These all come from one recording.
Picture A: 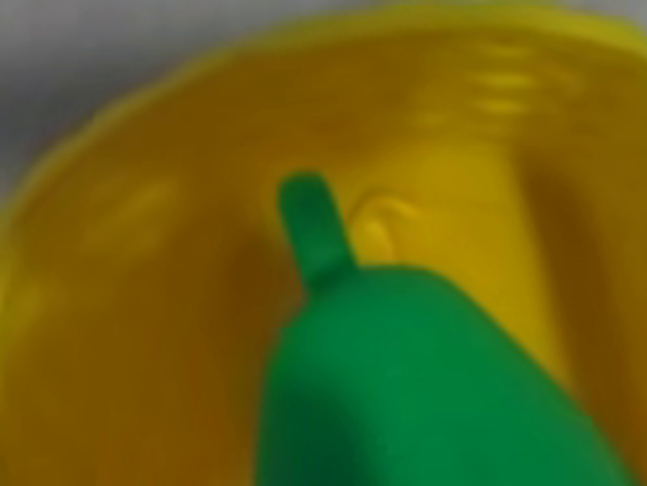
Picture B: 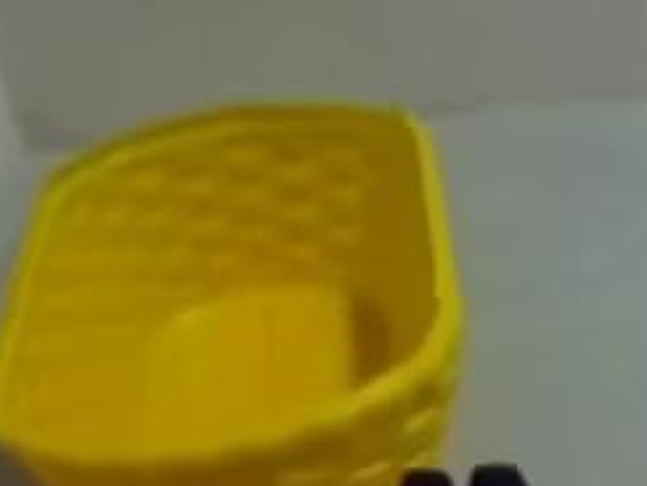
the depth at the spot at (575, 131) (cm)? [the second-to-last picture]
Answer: 26.4 centimetres
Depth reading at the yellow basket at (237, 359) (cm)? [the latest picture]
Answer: 54.2 centimetres
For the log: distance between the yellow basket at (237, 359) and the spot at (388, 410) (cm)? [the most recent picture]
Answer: 19.8 centimetres
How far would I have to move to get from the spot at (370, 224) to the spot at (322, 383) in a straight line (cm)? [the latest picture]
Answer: 8.8 centimetres
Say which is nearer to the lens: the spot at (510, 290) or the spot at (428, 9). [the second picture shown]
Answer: the spot at (510, 290)
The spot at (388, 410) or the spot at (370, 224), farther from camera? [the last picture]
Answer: the spot at (370, 224)
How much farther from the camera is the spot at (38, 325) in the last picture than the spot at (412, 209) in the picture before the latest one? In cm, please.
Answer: 13.2 centimetres
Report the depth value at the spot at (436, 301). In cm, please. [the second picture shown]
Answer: 38.8 centimetres
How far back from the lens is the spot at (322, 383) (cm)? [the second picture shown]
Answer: 51.6 centimetres
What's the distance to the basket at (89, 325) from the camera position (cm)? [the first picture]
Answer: 28.3 centimetres
